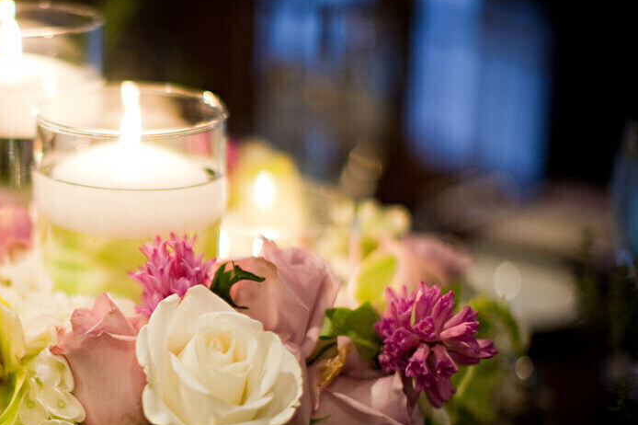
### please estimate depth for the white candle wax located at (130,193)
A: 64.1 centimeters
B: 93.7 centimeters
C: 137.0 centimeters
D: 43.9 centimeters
A

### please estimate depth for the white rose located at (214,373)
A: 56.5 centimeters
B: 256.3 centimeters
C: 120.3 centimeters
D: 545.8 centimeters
A

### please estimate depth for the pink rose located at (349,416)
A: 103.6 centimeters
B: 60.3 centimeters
B

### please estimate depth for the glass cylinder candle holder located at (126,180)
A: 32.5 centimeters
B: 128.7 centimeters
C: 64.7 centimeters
C

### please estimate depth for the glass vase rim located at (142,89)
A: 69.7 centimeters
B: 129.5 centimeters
A

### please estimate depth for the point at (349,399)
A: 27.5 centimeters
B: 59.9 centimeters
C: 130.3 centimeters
B

